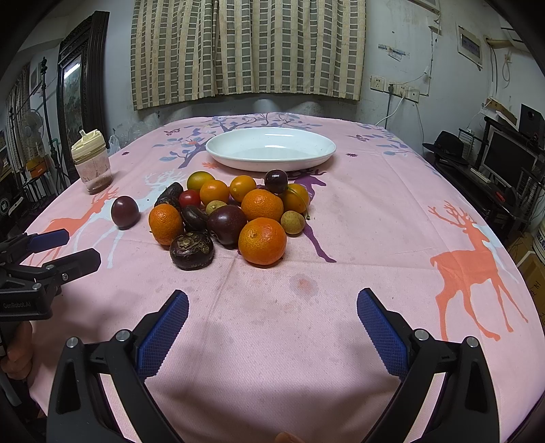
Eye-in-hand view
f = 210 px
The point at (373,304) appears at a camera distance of 88 millimeters.
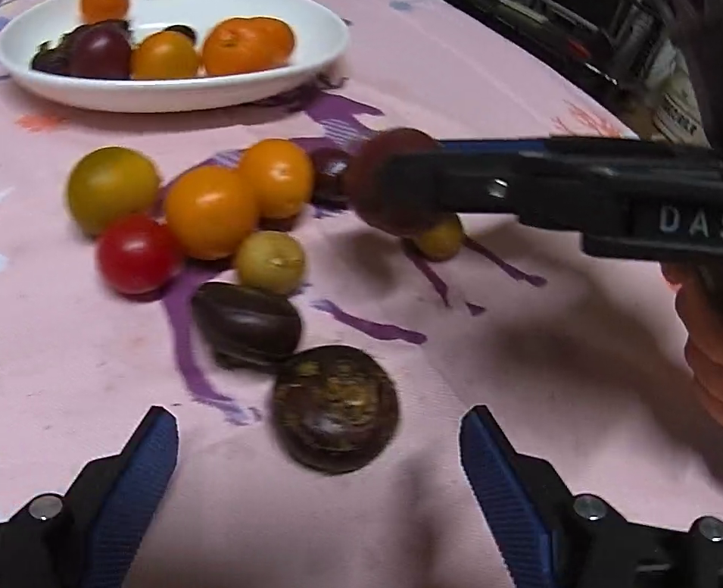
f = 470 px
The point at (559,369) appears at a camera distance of 192 millimeters.
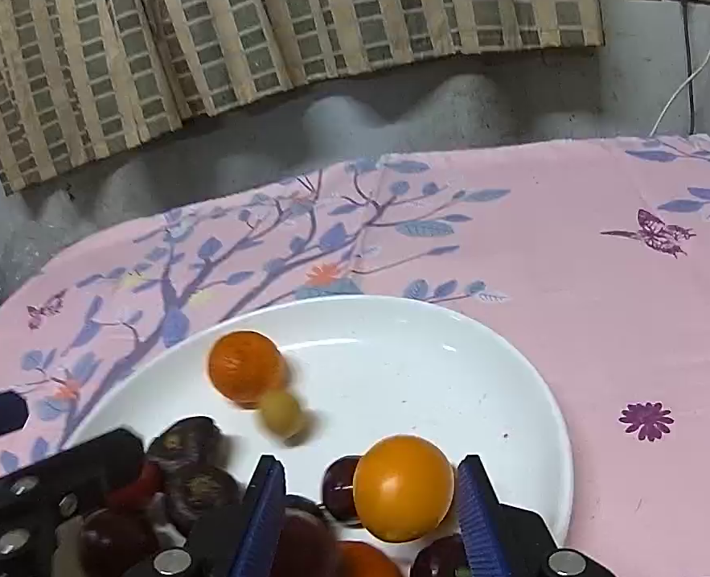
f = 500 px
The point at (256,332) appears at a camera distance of 287 millimeters.
